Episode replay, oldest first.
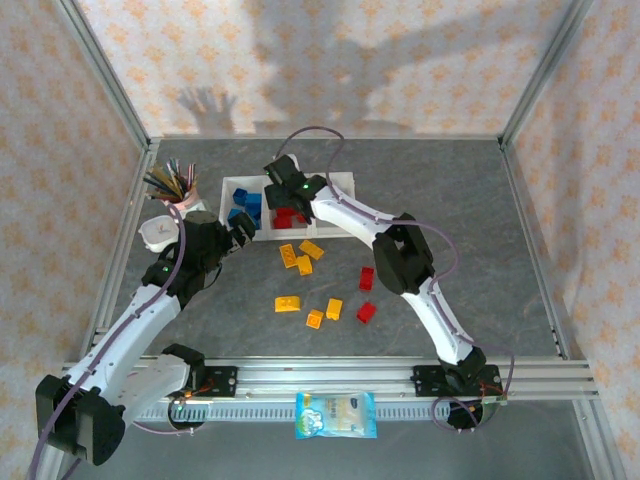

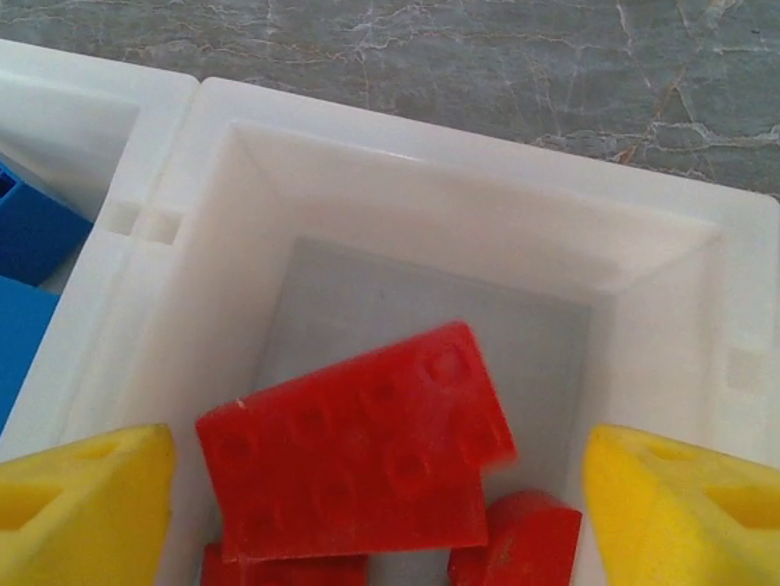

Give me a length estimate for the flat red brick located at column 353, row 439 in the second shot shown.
0.06 metres.
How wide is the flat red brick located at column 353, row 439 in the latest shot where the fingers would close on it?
0.04 metres.
